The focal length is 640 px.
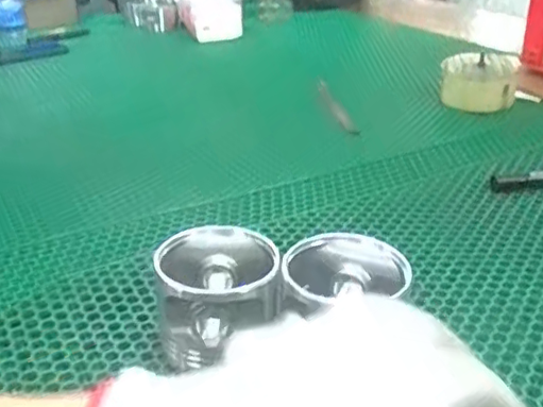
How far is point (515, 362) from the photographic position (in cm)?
40.7

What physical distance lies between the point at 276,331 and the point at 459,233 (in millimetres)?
356

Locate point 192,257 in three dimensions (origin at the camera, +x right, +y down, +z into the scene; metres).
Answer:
(-0.053, 0.036, 0.428)

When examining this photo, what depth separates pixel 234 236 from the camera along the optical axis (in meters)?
0.426

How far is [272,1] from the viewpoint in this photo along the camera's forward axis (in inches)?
50.55

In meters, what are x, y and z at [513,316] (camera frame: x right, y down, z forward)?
(0.171, 0.079, 0.449)

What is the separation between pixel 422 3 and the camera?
1.563 metres

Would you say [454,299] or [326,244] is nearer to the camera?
[326,244]

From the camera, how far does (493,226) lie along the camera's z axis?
56.0 centimetres

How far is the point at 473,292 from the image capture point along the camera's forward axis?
0.476 m

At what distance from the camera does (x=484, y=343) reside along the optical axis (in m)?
0.424

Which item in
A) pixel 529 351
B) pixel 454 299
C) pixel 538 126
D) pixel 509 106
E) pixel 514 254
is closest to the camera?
pixel 529 351

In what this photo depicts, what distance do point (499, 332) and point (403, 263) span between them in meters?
0.098

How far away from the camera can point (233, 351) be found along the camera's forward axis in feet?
0.760

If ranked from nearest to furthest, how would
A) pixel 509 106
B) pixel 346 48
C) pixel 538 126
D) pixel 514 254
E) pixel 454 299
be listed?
pixel 454 299 → pixel 514 254 → pixel 538 126 → pixel 509 106 → pixel 346 48

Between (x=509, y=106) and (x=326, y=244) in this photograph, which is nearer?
(x=326, y=244)

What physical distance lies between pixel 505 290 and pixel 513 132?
32.8cm

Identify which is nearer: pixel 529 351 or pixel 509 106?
pixel 529 351

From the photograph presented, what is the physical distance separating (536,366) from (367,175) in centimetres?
29.4

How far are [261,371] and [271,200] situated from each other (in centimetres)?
41.7

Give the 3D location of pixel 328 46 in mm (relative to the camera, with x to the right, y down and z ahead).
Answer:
(97, -266, 1084)

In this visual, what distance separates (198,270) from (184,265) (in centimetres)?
1.0

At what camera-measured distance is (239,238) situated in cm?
42.5
